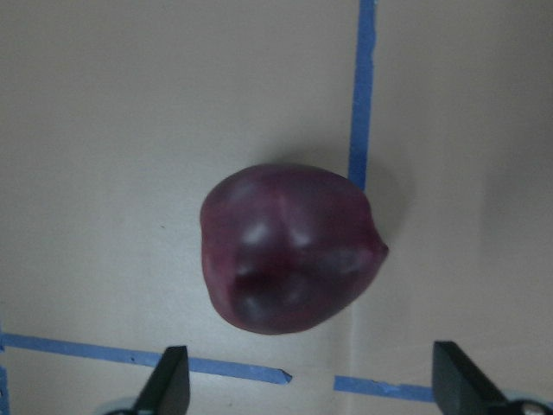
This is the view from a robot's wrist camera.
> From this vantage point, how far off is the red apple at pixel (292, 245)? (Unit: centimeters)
16.7 cm
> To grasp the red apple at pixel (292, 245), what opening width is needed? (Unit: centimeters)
8.1 cm
